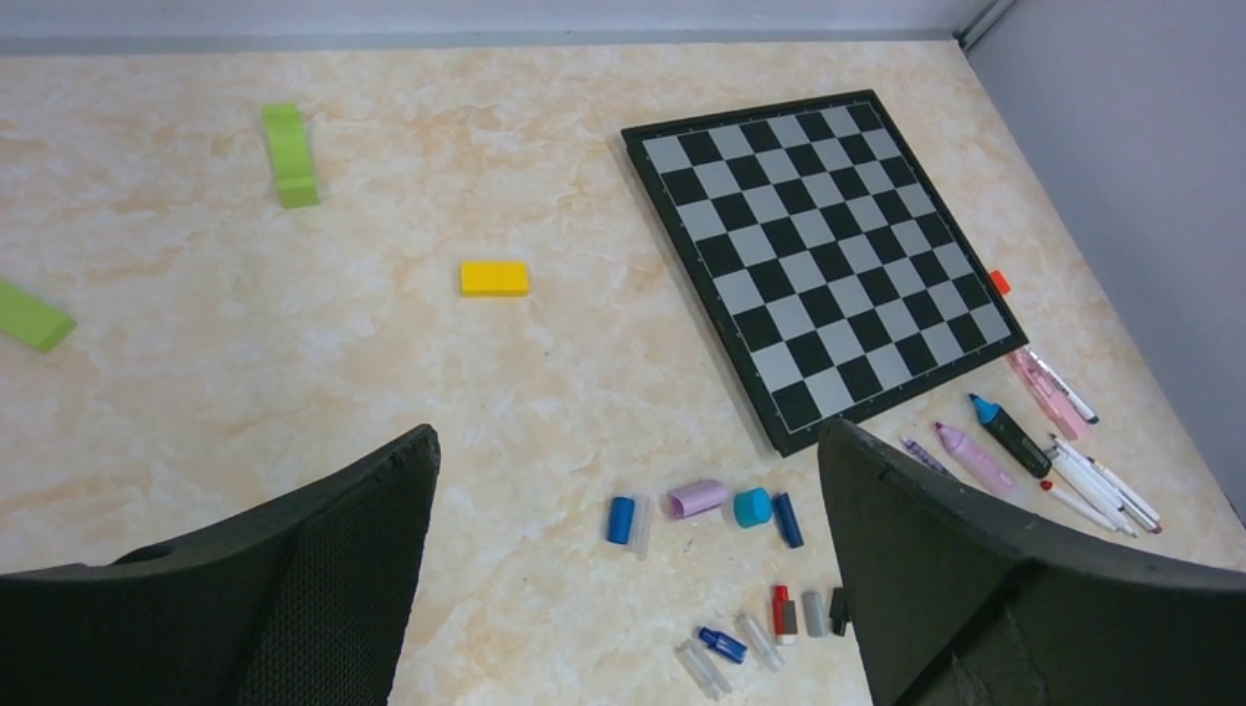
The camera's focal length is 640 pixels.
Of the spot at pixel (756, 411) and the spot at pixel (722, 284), the spot at pixel (722, 284) is higher.
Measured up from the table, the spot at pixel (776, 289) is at 0.02 m.
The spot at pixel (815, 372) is 0.02 m above the table.
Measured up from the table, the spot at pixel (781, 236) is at 0.02 m.
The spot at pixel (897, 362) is 0.02 m above the table.
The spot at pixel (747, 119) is 0.02 m above the table.
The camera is 0.45 m above the table.
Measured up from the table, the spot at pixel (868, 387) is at 0.02 m.
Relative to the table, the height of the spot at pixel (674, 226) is 0.02 m.
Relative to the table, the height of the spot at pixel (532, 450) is 0.00 m.
